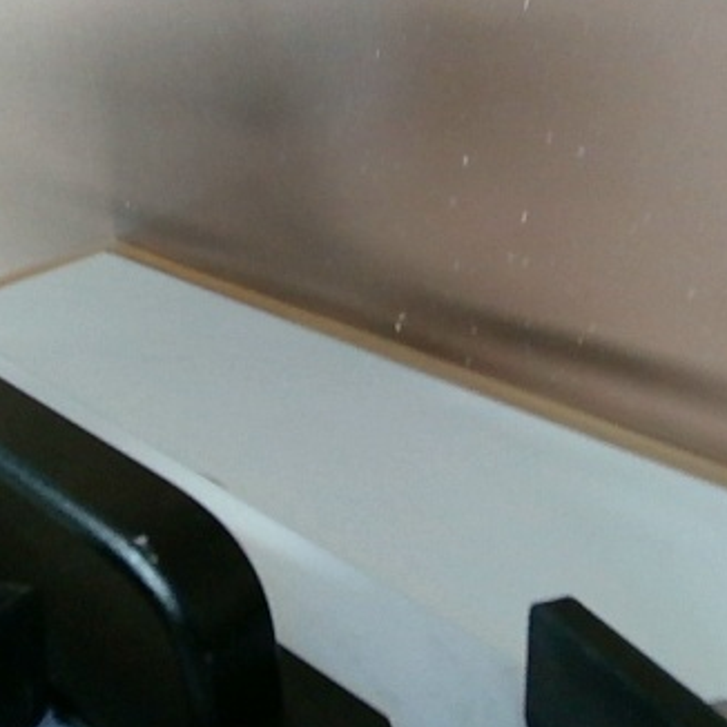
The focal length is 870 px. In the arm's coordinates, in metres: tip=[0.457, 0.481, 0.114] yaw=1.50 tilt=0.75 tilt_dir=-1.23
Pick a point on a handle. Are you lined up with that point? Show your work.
Handle: pixel (21, 453)
Spot straight below the gripper: (584, 341)
Gap right in the picture: about 0.006 m, ignoring height (the point only appears left of the landing spot because of the viewpoint)
Gap up in the picture: about 0.058 m, ignoring height (the point only appears below the landing spot because of the viewpoint)
Picture right, in the arm's axes = (cos(yaw), sin(yaw)) = (cos(1.50), sin(1.50)) = (0.071, 0.997)
Picture up, in the arm's axes = (-sin(yaw), cos(yaw)) = (-0.997, 0.071)
Move = gap right * picture right + gap up * picture up = 0.006 * (0.071, 0.997) + 0.058 * (-0.997, 0.071) = (-0.057, 0.010) m
New position = tip + move = (0.457, 0.481) + (-0.057, 0.010) = (0.400, 0.491) m
Length of the move = sqrt((-0.057)^2 + 0.010^2) = 0.058 m
Lined up (within 0.02 m)? 0.058 >= 0.02, so no
